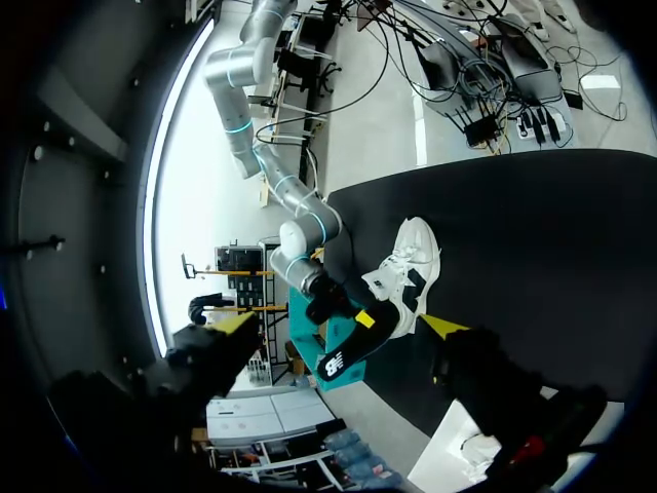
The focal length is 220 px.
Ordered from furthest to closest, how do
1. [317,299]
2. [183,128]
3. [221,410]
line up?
[183,128] → [221,410] → [317,299]

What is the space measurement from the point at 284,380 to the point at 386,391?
3255mm

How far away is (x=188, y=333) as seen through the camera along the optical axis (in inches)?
2.59

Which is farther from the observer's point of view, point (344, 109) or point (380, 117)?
point (344, 109)

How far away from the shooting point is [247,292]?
2.762 m

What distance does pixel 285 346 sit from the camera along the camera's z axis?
3.459 m

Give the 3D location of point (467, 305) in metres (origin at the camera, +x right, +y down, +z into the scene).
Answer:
(0.270, 0.129, 0.362)

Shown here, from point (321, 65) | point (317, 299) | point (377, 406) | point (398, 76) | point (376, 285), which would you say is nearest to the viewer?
point (376, 285)

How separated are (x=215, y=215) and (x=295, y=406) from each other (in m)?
3.131

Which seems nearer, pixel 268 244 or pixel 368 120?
pixel 368 120

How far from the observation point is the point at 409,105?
1.426 m

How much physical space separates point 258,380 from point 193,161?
3.579m

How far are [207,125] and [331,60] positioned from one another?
7.631 ft

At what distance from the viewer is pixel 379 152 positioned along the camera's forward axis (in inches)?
71.72

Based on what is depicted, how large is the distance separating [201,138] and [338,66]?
2.371 meters

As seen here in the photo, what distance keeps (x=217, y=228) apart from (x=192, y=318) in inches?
53.63

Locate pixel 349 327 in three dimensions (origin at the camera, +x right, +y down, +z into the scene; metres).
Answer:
(0.048, 0.256, 0.610)

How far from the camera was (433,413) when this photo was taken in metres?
0.377

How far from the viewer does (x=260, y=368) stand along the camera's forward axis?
9.777 feet

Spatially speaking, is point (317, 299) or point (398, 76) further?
point (398, 76)

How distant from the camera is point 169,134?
89.95 inches

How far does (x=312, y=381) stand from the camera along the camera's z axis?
9.498ft

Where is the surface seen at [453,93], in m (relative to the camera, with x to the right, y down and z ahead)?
(0.574, -0.707, 0.737)
